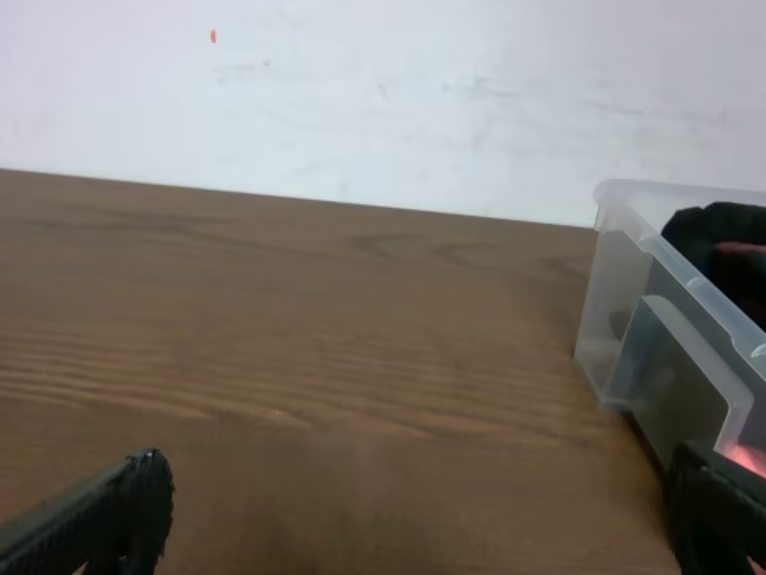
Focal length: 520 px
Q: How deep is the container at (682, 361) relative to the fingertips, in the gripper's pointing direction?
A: The container at (682, 361): 16.0 centimetres.
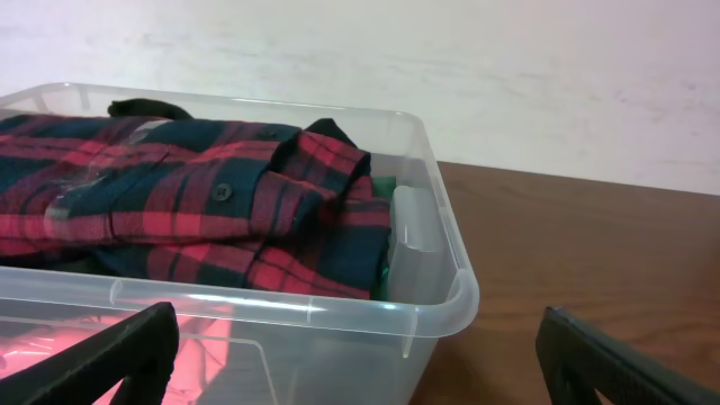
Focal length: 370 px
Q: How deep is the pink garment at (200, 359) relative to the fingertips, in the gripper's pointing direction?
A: The pink garment at (200, 359): 6.5 centimetres.
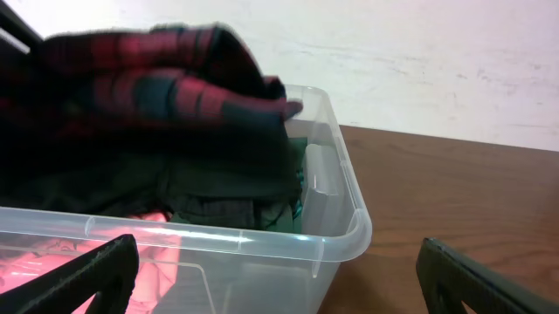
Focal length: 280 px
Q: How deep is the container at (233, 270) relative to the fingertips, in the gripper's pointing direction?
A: The container at (233, 270): 5.6 centimetres.
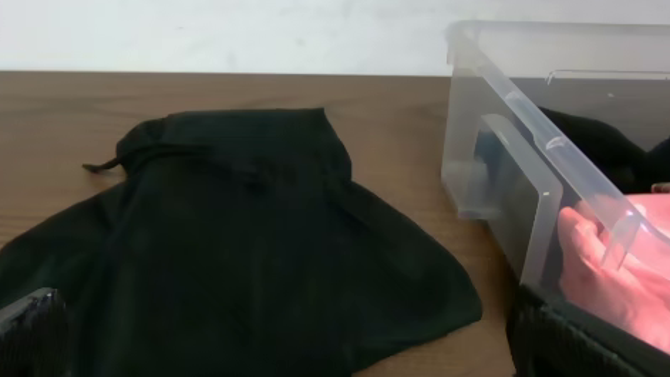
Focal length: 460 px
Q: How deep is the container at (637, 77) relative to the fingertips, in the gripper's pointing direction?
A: The container at (637, 77): 29.3 centimetres.
